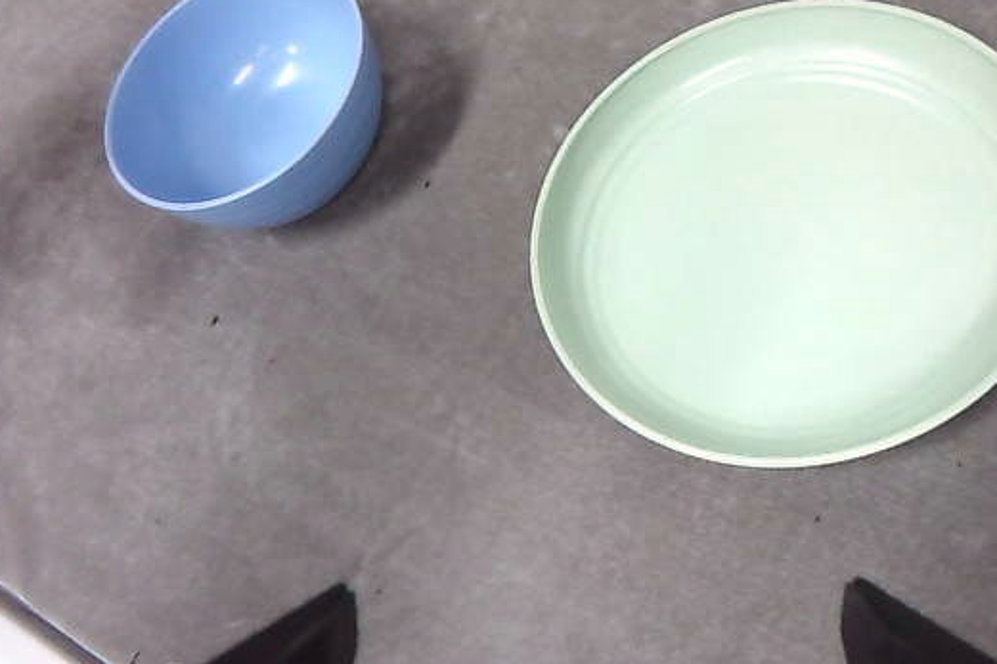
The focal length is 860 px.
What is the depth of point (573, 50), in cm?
41.9
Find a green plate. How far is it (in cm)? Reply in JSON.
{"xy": [804, 232], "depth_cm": 35.0}
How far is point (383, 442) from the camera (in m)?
0.368
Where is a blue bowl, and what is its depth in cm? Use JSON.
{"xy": [245, 92], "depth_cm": 44.7}
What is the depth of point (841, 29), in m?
0.360
